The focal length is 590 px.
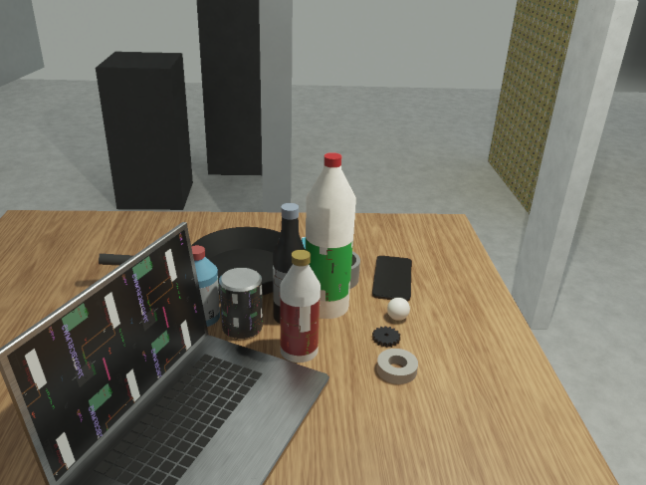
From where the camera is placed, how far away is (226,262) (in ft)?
4.192

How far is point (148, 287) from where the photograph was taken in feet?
2.904

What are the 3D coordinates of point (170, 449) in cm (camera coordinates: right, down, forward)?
(-21.3, 28.9, 82.5)

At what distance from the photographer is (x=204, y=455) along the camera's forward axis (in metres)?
0.819

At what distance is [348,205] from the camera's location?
3.340 feet

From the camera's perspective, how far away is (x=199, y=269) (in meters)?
1.038

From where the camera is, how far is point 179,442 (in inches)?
32.96

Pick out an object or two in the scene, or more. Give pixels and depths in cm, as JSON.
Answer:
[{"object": "ball", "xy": [398, 309], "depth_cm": 109.9}, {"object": "bottle", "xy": [330, 236], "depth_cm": 103.4}, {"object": "phone", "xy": [392, 278], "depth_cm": 123.7}]

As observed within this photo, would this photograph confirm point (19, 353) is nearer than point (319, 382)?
Yes

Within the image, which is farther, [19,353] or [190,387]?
[190,387]

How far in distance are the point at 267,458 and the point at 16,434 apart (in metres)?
0.369

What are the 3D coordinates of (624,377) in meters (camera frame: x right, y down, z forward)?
(1.074, 0.482, 2.105)

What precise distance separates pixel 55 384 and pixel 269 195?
1.729 metres

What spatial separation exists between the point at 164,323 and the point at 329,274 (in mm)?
305

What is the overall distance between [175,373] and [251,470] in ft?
0.766

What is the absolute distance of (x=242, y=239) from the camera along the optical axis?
4.369ft

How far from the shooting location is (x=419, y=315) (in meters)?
1.142
